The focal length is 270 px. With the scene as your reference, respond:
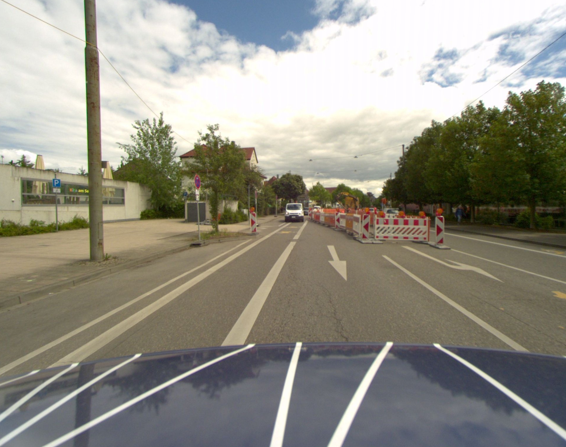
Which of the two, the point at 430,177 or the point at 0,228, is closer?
the point at 0,228

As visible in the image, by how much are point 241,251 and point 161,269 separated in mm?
3260

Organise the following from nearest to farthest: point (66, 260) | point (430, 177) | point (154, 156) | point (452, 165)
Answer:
point (66, 260) → point (452, 165) → point (430, 177) → point (154, 156)

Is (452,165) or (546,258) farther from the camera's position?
(452,165)

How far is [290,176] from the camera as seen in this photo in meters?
46.0

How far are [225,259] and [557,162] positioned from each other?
59.9 ft

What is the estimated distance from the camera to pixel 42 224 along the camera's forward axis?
13.9 m

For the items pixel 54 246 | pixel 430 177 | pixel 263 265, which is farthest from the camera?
pixel 430 177

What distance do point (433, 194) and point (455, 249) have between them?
18251 mm

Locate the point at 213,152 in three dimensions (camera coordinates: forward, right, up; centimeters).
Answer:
(1354, -343, 359)

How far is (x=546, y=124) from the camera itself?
15.7 meters

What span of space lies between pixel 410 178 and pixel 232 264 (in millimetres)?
26721

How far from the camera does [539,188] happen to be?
14.4 meters

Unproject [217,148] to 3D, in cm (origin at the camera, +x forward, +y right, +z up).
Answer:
(1363, -328, 384)

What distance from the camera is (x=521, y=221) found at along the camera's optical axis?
18.5 m

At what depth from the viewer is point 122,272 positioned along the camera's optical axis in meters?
7.37

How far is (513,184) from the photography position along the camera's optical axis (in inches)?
614

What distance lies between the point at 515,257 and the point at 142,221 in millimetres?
26311

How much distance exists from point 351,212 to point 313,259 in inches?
1407

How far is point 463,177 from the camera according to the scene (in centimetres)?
2016

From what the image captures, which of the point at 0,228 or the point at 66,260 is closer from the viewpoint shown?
the point at 66,260

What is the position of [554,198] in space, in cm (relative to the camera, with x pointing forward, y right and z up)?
(1349, 1468, 133)

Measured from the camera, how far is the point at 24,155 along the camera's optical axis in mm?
65574
